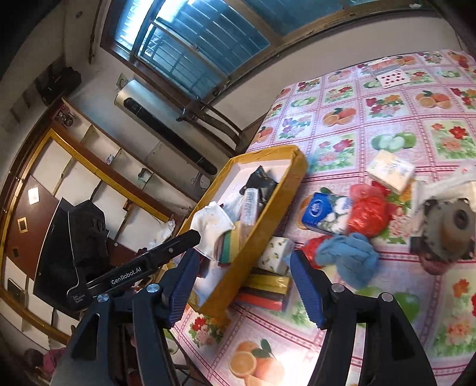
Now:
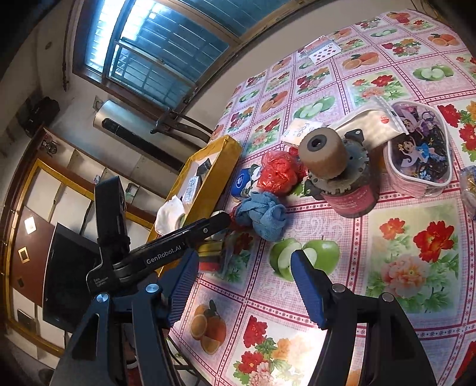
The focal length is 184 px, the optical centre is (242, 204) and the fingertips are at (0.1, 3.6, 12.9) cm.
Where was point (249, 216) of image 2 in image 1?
[340, 260]
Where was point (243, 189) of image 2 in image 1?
[323, 221]
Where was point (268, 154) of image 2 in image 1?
[356, 186]
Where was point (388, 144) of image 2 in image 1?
out of view
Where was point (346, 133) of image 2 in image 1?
[458, 199]
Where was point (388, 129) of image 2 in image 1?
out of view
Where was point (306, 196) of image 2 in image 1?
[395, 244]
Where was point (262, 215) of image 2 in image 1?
[361, 264]
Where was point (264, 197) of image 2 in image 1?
[364, 243]
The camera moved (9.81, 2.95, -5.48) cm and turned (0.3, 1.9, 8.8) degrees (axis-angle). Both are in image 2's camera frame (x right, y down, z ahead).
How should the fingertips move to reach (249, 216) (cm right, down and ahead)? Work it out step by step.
Match in image 1: (340, 260)
Lens distortion: too large to triangulate
Estimated depth ≈ 23.8 cm
Right of the camera = (x - centre x) · depth / focal length = (249 - 242) · 23.8 / 184 = 0.9 cm
Down from the camera = (y - centre y) · depth / focal length = (216 - 204) · 23.8 / 184 = 1.6 cm
Offset = (right, down, depth) - fingertips = (0.9, 1.6, 23.8) - (0.1, 3.6, 12.9) = (0.8, -2.0, 10.9) cm
Would the fingertips close on that exact spot? no
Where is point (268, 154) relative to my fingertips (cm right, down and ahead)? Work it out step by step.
Match in image 1: (356, 186)
Lens distortion: too large to triangulate
Estimated depth ≈ 25.0 cm
Right of the camera ≈ 3.7 cm
Down from the camera ≈ -7.0 cm
Offset = (right, down, depth) - fingertips = (3.7, -7.0, 25.0) - (0.1, 3.6, 12.9) = (3.6, -10.6, 12.1) cm
Would the fingertips close on that exact spot? no
